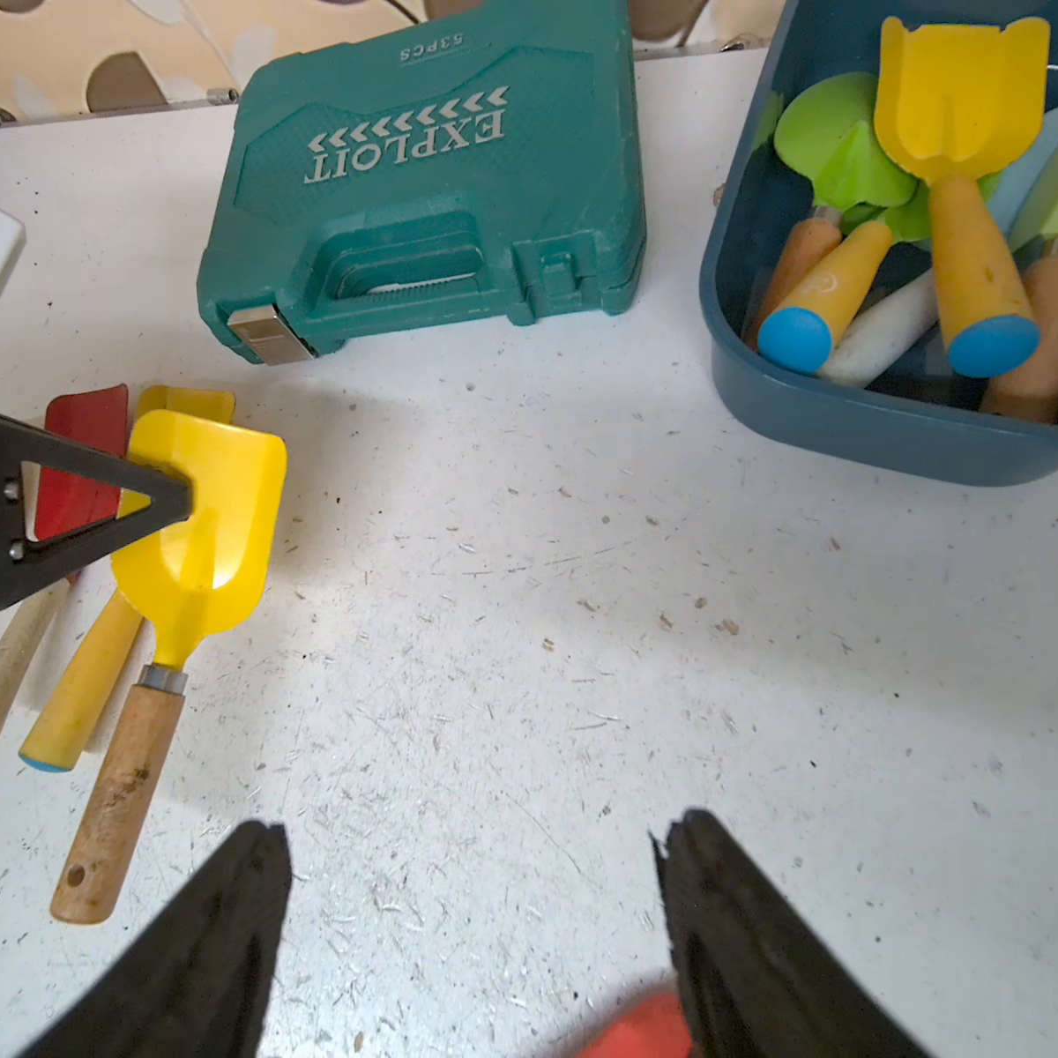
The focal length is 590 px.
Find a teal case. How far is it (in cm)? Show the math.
Pixel: (433, 189)
Opposite edges: (219, 202), (638, 144)
Span in pixels = √((638 − 219)² + (202 − 144)²) = 423 px
True span ≈ 23.6 cm
Distance from the camera = focal length × true span / span in pixels = 590 × 23.6 / 423 = 32.9 cm
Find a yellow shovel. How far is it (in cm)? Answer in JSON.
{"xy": [192, 575], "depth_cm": 26.4}
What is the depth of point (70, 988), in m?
0.276
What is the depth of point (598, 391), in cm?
30.5
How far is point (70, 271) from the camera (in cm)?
45.8
